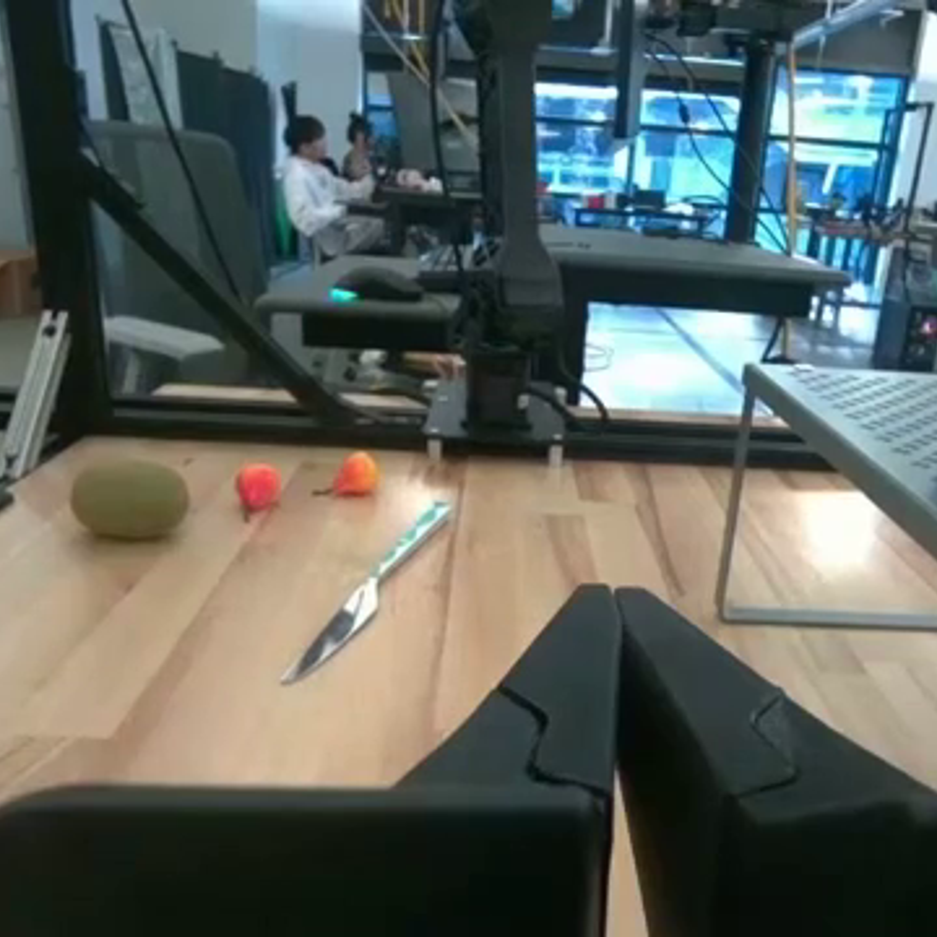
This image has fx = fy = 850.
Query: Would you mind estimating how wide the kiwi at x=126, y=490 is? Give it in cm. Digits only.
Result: 7.1
